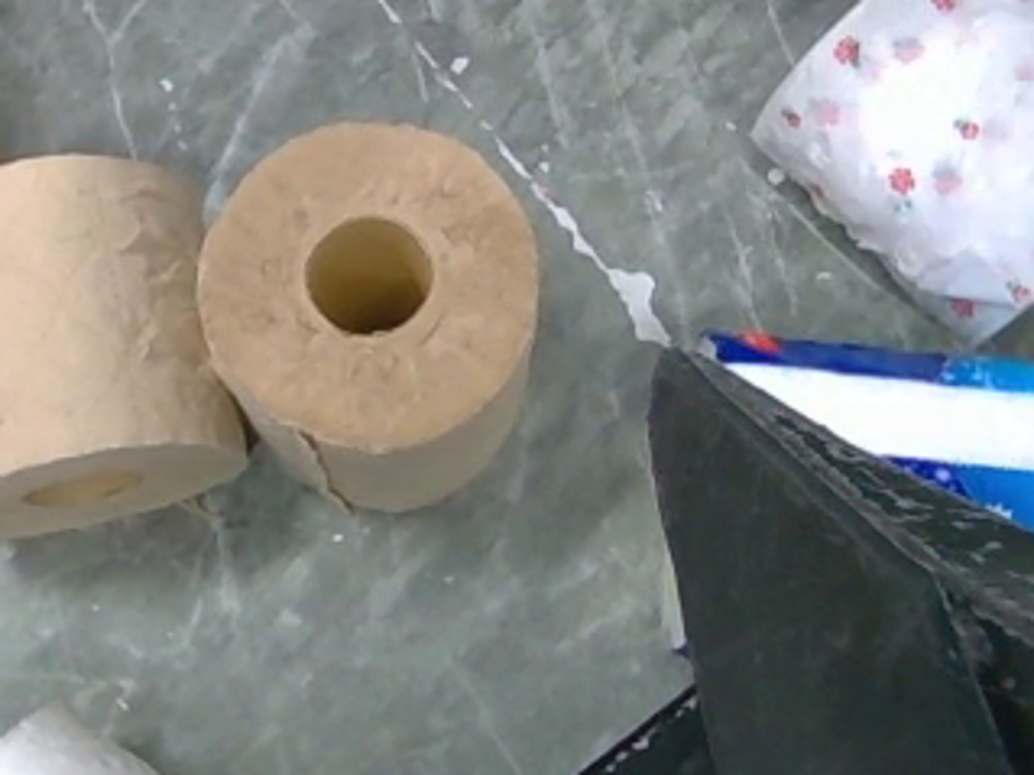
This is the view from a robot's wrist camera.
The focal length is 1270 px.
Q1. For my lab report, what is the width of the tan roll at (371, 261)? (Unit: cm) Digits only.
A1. 10.7

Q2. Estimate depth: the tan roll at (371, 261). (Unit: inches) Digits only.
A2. 17.1

